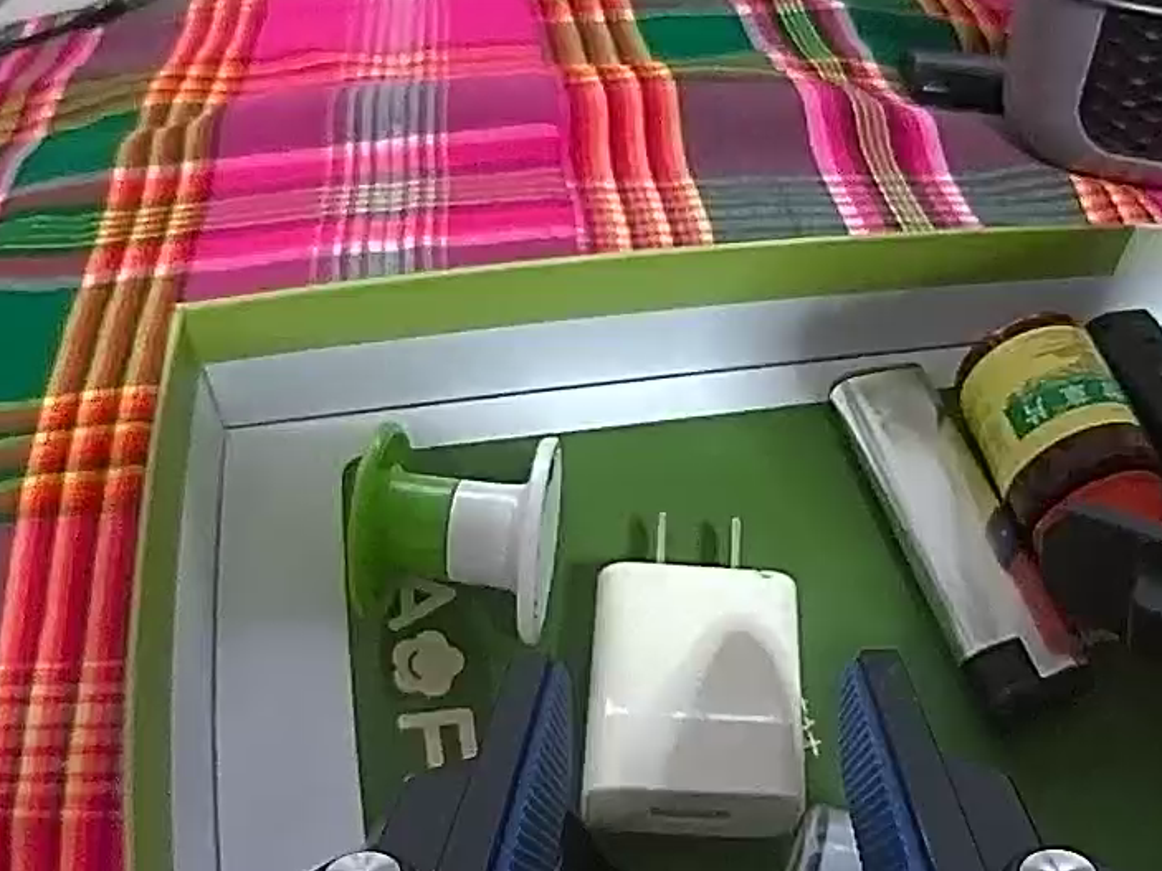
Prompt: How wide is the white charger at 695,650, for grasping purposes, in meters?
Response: I'd put it at 0.03 meters.

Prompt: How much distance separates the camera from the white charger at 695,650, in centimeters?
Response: Roughly 15 centimeters.

